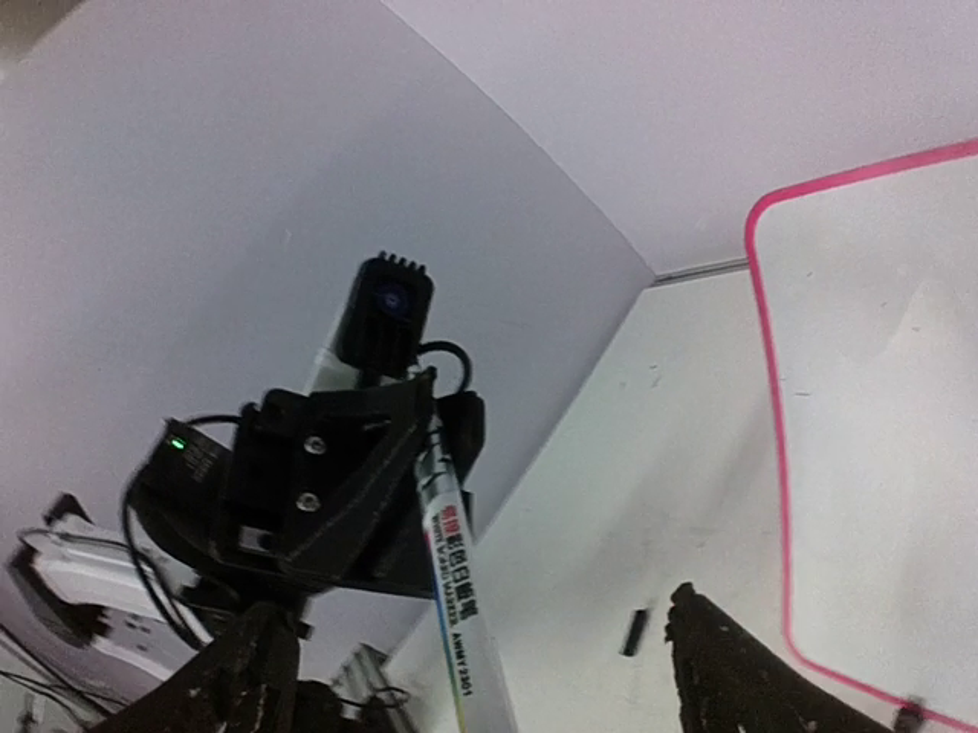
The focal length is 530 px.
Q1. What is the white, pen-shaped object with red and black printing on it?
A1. It is a whiteboard marker.

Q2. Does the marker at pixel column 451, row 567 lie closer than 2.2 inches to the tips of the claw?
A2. Yes.

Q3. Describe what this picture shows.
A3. A black robotic gripper with a small camera mounted on it holds a whiteboard marker over a white surface, next to a white board with a pink border.

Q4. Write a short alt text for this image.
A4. A robot arm gripping a whiteboard marker above a white tabletop.

